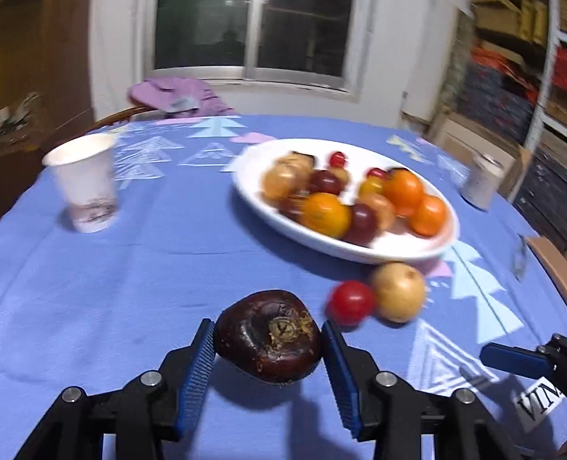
Looking at this photo, what's the depth of the dark brown mangosteen at x=269, y=346 in inches? Reply in plain English.
Maybe 4.0 in.
Along the optical axis, what's the offset from the spot at pixel x=412, y=390 to the spot at pixel x=289, y=251 in inches? Reply in plain English.
By about 6.9 in.
The white paper cup at x=85, y=184 is how far from the camera in inches? Reply in plain English.
The depth is 7.8 in.
What's the camera's distance to the spot at pixel x=462, y=138 in inches? Reply in plain English.
47.8 in.
Which is nearer to the camera, would you say: the spot at pixel x=446, y=213 or the spot at pixel x=145, y=64? Reply in plain English.
Pretty sure it's the spot at pixel x=446, y=213.
Please tell me whether the spot at pixel x=319, y=190 or the spot at pixel x=228, y=72 is farther from the camera. Reply in plain English.
I'd go with the spot at pixel x=228, y=72.
Please estimate how far the dark brown mangosteen at x=269, y=346 lies from the white paper cup at x=85, y=184. Use inches. Reply in plain English.
About 8.4 in apart.
